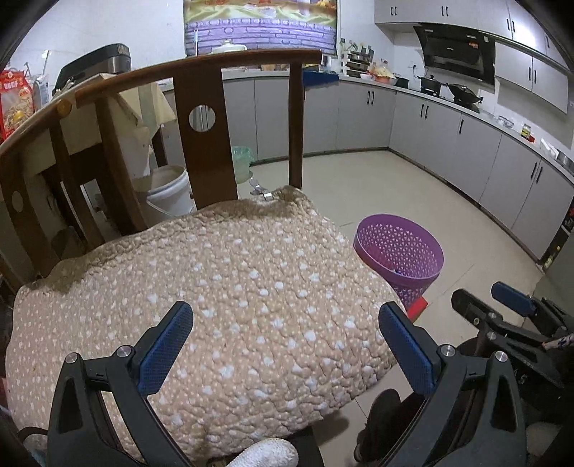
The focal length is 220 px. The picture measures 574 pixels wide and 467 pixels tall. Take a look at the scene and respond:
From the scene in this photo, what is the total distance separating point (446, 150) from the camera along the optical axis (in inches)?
59.12

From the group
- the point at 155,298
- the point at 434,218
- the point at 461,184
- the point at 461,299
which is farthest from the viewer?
the point at 461,184

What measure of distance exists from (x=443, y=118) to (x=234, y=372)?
2246 millimetres

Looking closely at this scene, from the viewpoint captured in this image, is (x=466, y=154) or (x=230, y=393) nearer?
(x=230, y=393)

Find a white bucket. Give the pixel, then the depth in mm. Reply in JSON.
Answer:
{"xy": [169, 187], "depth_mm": 834}

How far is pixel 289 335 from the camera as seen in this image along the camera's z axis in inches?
10.42

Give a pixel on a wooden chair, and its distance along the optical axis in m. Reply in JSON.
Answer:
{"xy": [201, 119], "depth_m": 1.286}

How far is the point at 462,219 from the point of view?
124.0 centimetres

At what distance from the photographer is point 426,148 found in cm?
171.8

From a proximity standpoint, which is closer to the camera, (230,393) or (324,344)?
(230,393)

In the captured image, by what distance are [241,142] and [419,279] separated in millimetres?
1573

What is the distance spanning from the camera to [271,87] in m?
1.350

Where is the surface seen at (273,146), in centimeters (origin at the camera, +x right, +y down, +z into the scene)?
(-10.1, -75.2, 169.4)

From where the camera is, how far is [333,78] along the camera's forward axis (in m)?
1.438

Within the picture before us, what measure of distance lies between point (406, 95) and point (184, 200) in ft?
7.308

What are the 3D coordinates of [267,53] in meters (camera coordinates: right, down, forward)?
(-0.035, -0.336, 0.294)

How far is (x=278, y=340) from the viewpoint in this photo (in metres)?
0.259

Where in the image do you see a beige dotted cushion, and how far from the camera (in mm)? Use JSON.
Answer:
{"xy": [251, 287], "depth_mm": 326}

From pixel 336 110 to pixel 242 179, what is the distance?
1054 millimetres

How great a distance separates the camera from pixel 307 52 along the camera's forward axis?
0.974ft

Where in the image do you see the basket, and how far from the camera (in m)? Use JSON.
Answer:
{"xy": [398, 252], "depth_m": 0.538}
